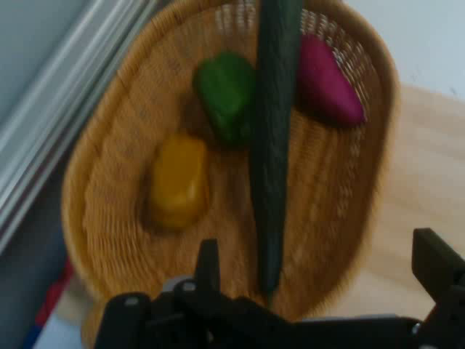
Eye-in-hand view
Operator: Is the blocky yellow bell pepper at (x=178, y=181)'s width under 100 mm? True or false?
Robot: True.
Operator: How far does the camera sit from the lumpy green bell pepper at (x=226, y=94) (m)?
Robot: 0.410 m.
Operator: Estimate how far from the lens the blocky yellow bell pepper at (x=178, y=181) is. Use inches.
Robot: 15.2 in.
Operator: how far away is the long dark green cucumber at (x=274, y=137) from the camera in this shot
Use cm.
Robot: 37.1 cm.
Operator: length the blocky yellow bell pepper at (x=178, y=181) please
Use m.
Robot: 0.091 m.
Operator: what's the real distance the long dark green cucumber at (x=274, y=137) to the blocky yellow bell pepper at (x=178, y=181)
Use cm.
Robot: 9.2 cm.
